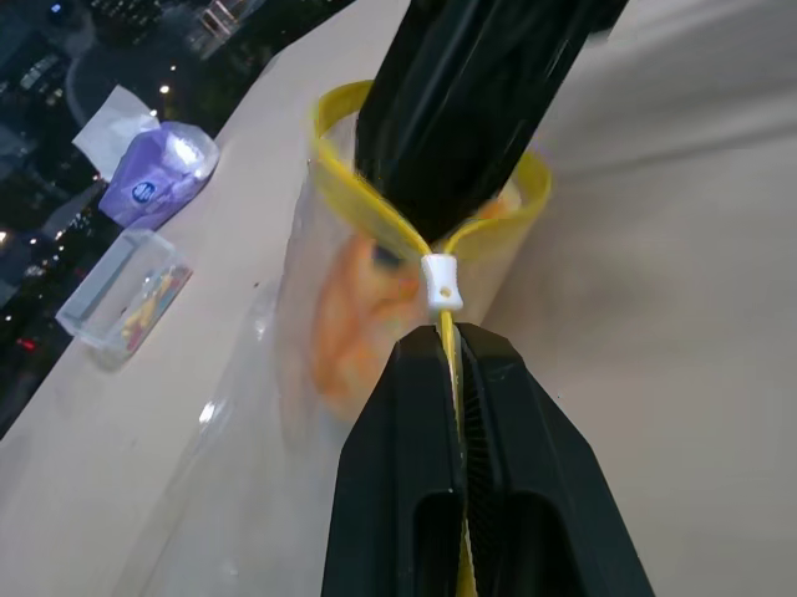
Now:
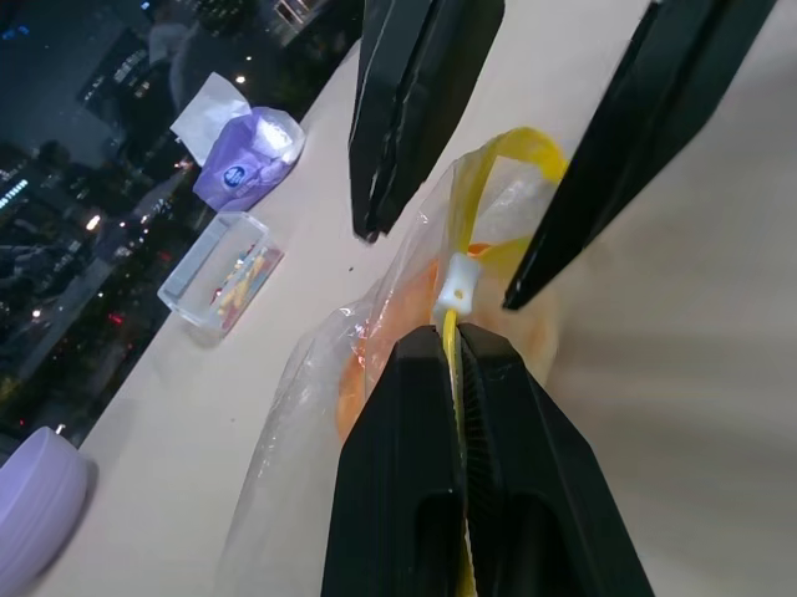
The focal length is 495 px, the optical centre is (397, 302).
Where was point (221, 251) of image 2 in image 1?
[127, 271]
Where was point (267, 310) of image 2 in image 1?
[172, 330]
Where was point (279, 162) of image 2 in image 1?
[191, 178]
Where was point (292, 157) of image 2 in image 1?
[204, 173]
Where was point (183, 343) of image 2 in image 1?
[86, 368]
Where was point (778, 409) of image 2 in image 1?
[604, 411]
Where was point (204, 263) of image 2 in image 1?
[110, 282]
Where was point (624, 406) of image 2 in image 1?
hidden
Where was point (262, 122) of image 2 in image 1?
[172, 137]
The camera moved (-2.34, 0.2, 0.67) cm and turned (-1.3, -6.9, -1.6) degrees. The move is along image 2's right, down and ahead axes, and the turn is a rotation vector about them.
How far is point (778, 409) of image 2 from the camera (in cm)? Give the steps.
Match in image 1: (604, 411)
Lens distortion: small
Without the rotation = (604, 411) rotated by (1.3, 6.9, 1.6) degrees = (674, 412)
Shift in x = 674 − 778 = -104 px
Pixels from centre = 674 − 397 = 277 px
Depth = (focal length × move right − pixels from centre × move ahead) / shift = (495 × (-2.34) − 277 × 0.67) / (-104) = (-1158.3 − 185.59) / (-104) = -1343.89 / (-104) = 12.9 cm
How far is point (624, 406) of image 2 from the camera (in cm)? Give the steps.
Match in image 1: hidden, so can't triangulate
Depth by eye ≈ 14.9 cm
